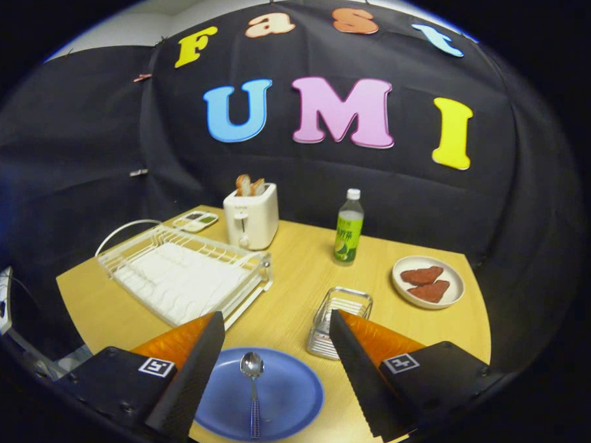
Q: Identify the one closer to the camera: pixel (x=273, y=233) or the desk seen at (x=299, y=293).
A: desk seen at (x=299, y=293)
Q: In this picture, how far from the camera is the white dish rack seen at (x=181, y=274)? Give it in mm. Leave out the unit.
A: 440
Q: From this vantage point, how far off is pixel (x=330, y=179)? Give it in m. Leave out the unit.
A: 0.714
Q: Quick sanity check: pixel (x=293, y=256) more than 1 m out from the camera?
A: no
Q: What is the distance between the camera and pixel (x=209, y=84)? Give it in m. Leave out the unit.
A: 0.649
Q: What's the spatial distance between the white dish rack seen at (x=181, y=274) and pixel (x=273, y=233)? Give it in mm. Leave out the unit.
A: 302
